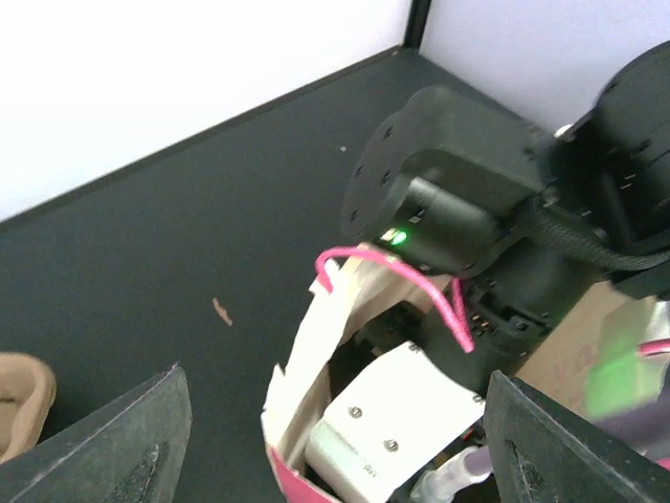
closer one (the brown pulp tray at 22,399, the spot at pixel 39,279) - The brown pulp tray at 22,399
spatial distance the spot at pixel 320,245 to the brown pulp tray at 22,399 - 0.340 m
further back: the spot at pixel 315,322 or the spot at pixel 186,67 - The spot at pixel 186,67
viewer distance to the spot at pixel 171,334 - 0.449 m
deeper object, the spot at pixel 177,82 vs the spot at pixel 452,395 - The spot at pixel 177,82
the spot at pixel 320,245 observed depth - 0.529 m
